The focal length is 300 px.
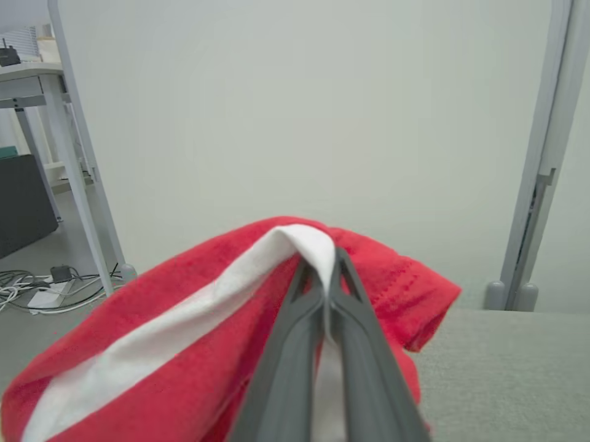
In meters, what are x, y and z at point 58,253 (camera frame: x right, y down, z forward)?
(-1.206, 0.171, 1.658)

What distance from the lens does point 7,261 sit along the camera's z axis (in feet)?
5.273

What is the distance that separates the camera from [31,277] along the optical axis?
1378mm

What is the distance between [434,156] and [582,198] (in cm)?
31.3

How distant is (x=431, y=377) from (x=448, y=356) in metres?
0.040

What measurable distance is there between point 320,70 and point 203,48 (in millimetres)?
241

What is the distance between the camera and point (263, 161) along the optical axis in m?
0.687

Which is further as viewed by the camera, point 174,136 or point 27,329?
point 27,329

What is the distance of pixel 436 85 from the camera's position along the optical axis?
0.549 metres

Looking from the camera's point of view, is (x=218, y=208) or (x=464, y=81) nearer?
(x=464, y=81)

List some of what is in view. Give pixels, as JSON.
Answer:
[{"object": "cloth", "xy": [196, 331]}]

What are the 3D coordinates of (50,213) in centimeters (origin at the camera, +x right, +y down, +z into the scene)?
(-143.9, -4.0, 192.1)

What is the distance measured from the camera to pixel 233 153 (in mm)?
698

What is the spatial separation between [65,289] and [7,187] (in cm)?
80.5

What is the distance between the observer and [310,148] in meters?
0.651

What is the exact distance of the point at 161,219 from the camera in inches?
31.68

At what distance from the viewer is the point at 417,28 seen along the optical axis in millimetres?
527

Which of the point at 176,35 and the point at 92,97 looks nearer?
the point at 176,35
